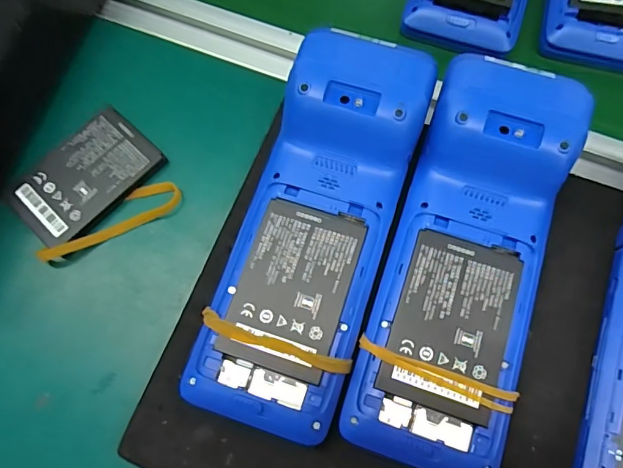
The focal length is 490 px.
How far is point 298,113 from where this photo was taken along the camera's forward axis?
0.276m

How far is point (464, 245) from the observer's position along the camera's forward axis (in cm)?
26.6

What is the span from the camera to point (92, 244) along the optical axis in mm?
303

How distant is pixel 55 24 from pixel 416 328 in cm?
30.1

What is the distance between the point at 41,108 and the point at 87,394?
192 mm

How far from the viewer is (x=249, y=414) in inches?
9.45

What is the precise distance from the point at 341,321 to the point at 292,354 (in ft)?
0.102

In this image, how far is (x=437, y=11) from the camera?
0.337m

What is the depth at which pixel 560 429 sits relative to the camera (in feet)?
0.833

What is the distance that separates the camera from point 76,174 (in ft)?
1.013

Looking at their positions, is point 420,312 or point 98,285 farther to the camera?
point 98,285

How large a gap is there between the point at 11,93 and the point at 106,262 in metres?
0.120

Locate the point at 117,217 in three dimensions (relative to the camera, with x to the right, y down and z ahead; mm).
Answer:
(-123, -11, 308)

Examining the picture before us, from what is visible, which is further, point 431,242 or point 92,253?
point 92,253

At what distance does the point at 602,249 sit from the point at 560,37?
0.153 metres

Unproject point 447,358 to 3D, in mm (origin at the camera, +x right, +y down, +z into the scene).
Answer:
(69, 63, 247)

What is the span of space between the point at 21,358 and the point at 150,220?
0.350ft

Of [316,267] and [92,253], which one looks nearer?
[316,267]

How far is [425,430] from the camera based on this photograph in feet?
0.789

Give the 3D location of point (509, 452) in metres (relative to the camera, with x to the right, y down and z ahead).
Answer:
(0.103, 0.113, 0.252)

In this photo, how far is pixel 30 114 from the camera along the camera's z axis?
32.2 cm
